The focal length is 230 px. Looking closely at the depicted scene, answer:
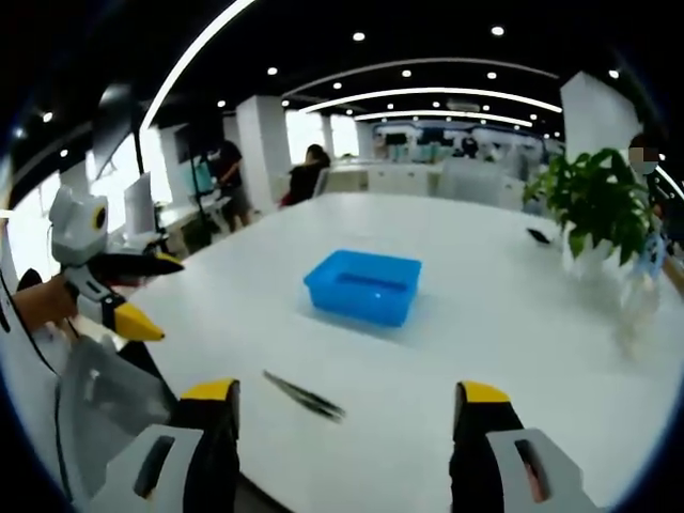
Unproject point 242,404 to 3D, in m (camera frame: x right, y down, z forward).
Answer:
(-0.127, 0.164, 0.225)

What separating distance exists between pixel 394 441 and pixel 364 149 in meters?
5.93

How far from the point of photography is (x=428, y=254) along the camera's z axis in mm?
512

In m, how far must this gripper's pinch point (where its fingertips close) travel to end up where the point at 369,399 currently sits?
0.13

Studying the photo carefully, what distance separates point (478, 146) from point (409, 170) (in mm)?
3173

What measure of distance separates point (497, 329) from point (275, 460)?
0.34m

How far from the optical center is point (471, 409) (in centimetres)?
8.8

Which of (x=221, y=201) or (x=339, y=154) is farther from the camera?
(x=339, y=154)

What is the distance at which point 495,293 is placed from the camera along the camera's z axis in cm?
35.9

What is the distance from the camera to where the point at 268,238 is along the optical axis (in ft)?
2.33

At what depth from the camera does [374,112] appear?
15.668 ft

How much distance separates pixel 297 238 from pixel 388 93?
4536 millimetres

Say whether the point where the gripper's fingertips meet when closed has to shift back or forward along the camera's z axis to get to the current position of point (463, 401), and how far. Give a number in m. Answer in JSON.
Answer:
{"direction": "back", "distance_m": 0.027}

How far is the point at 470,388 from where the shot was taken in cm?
10.7

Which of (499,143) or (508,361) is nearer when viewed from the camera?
(508,361)

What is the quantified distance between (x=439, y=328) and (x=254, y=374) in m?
0.27

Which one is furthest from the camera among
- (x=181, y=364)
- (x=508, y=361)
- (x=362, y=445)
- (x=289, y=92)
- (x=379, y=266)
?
(x=289, y=92)

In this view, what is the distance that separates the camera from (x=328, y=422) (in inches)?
8.09

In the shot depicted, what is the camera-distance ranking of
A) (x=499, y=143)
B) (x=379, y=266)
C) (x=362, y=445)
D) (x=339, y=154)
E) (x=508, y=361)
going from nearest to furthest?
(x=362, y=445) < (x=508, y=361) < (x=379, y=266) < (x=499, y=143) < (x=339, y=154)

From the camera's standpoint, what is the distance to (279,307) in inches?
15.47

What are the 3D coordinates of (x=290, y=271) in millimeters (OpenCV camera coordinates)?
(-124, 1, 502)

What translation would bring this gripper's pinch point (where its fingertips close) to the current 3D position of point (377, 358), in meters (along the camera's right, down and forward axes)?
(0.038, 0.052, 0.154)

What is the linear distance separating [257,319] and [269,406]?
176 mm

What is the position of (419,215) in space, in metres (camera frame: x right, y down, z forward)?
(0.268, -0.203, 0.772)

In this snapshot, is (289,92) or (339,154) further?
(339,154)

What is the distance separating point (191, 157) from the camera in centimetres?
131.3

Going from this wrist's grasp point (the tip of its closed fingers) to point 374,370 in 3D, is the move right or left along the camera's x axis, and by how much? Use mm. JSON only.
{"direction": "right", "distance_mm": 33}
